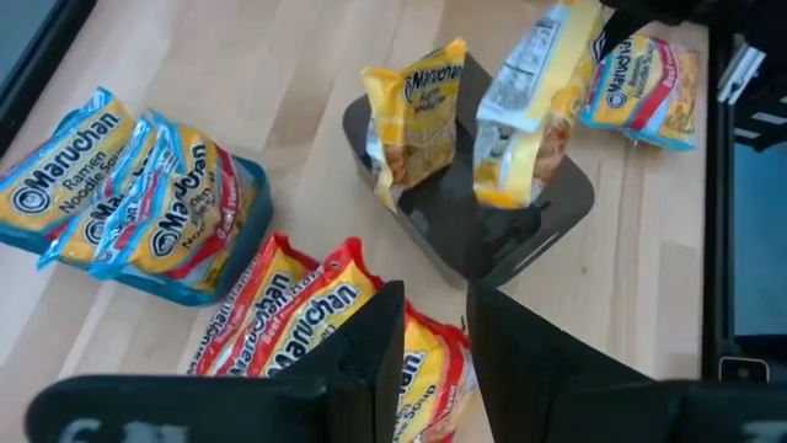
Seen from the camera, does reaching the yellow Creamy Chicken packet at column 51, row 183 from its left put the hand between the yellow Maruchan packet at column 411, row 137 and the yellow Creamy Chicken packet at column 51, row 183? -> No
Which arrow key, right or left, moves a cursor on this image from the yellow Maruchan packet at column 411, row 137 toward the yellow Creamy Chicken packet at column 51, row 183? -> Left
